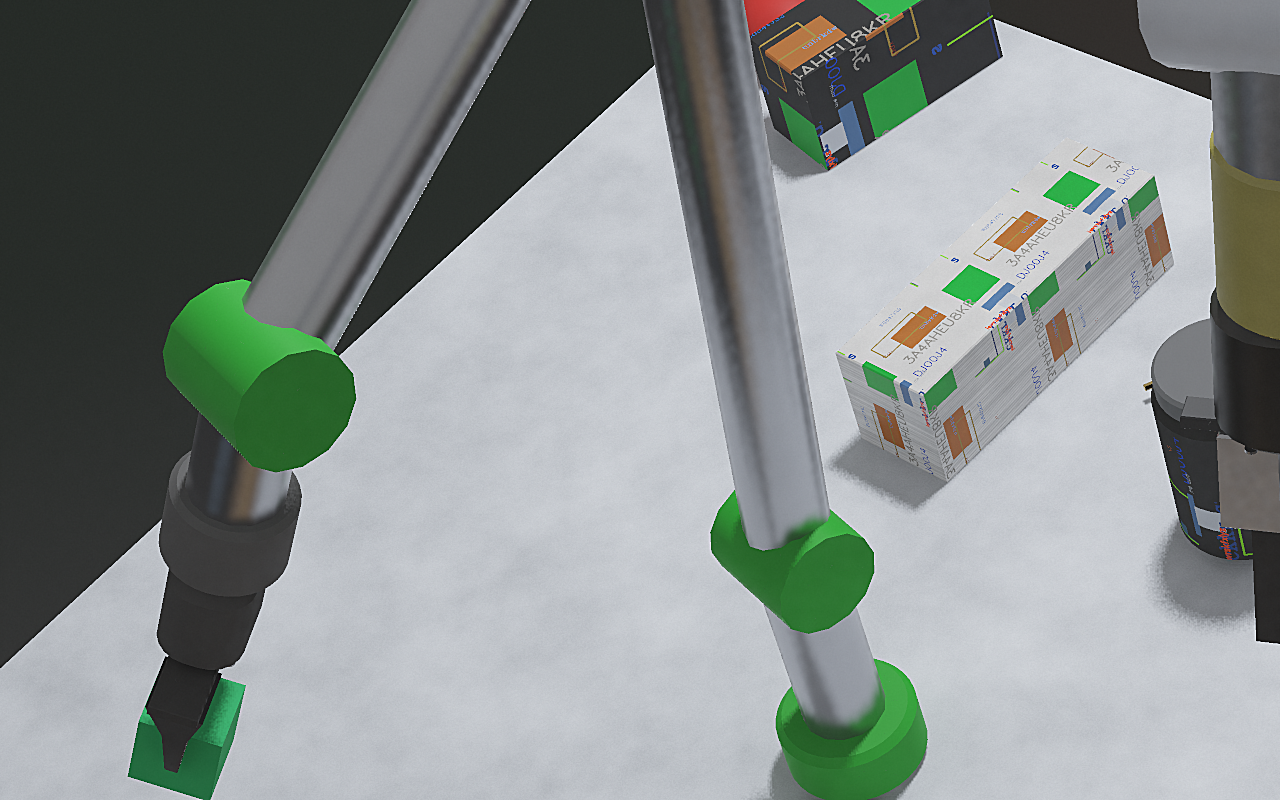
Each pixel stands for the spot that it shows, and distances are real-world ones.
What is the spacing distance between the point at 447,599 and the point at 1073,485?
1.154 ft

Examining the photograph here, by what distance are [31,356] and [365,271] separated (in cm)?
184.2

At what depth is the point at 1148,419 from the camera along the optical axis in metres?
2.234

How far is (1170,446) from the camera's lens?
2102 millimetres

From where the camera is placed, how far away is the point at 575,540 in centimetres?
228.0

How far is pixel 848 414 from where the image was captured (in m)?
2.295

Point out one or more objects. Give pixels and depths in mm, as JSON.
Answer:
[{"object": "box", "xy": [1006, 308], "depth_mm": 2221}]

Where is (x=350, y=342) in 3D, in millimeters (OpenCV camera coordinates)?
(-238, -47, 3375)

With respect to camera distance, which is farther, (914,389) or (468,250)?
(468,250)

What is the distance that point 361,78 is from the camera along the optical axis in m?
3.619

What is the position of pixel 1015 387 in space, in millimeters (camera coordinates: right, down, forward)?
(206, -7, 2249)

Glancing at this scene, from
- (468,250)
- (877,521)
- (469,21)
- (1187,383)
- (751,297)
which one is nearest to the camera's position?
(469,21)

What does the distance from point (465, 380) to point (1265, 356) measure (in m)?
0.965

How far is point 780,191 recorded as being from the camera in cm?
244.2

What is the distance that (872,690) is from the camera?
6.798 feet

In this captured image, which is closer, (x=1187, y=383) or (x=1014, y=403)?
(x=1187, y=383)

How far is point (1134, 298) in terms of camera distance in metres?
2.298

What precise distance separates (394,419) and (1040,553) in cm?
41.6
